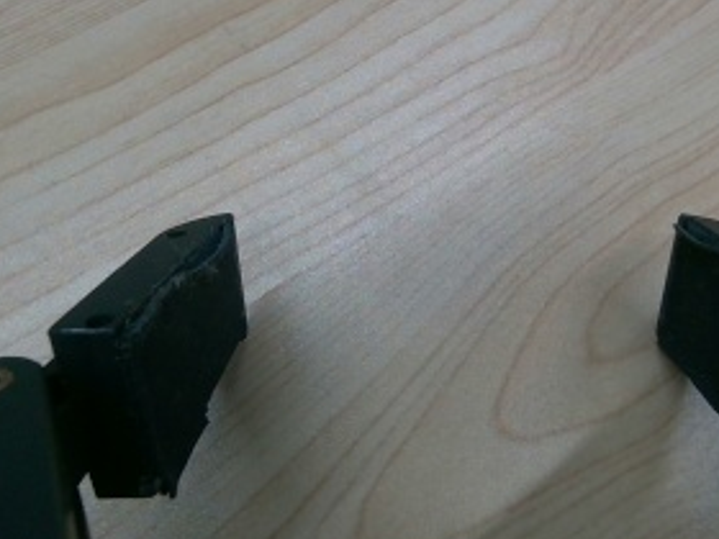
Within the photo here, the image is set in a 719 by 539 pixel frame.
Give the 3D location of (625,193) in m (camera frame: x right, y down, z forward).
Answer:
(0.055, -0.016, 0.109)

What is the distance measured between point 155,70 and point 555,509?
12.4 cm

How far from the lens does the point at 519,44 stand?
128mm

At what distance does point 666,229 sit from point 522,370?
0.042 meters

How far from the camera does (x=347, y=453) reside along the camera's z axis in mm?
94

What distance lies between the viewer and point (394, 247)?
0.357 ft

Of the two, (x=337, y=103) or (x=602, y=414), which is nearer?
(x=602, y=414)

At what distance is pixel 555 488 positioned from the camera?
8.9cm

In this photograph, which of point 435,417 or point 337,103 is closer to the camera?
point 435,417

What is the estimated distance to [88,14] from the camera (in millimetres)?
141

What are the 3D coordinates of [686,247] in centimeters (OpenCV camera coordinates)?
(5.0, -0.3, 8.0)

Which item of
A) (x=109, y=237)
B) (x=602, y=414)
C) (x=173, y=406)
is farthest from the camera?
(x=109, y=237)

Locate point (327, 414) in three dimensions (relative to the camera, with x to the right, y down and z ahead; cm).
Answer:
(-0.5, 2.5, 9.7)

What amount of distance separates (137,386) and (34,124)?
0.091m

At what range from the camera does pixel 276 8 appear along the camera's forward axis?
0.138 m

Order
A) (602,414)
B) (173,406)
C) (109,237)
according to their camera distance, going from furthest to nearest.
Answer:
(109,237) > (602,414) > (173,406)

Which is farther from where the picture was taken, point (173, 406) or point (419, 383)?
point (419, 383)

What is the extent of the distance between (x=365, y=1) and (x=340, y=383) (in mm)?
94

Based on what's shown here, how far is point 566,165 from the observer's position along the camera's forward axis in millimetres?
113

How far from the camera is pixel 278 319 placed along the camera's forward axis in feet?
0.345

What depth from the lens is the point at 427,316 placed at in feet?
0.336

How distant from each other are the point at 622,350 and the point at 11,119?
137 mm
